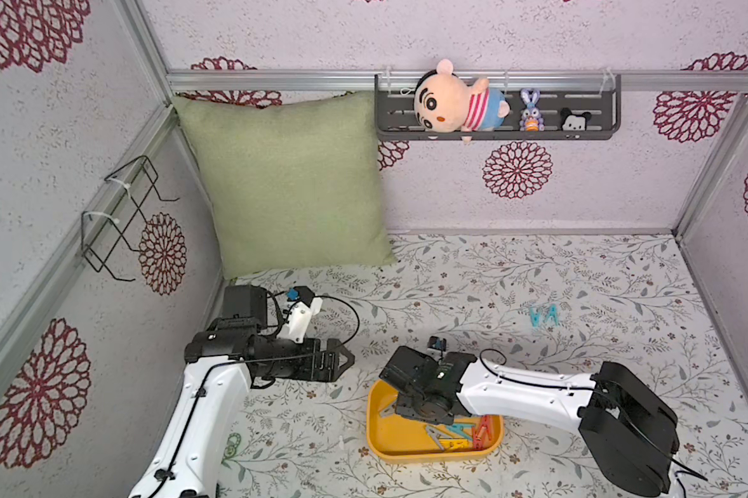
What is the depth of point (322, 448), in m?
0.887
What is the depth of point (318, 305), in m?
0.778
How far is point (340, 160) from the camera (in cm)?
97.4
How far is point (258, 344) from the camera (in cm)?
60.7
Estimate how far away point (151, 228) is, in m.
0.938
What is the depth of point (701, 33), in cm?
90.6
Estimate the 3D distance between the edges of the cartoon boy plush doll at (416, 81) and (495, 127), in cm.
17.0
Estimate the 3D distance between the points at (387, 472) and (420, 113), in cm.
67.0
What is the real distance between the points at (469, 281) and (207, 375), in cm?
70.5
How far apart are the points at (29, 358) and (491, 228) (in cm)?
98.6
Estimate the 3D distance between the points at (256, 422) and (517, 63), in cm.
88.0
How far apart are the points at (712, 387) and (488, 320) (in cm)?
47.5
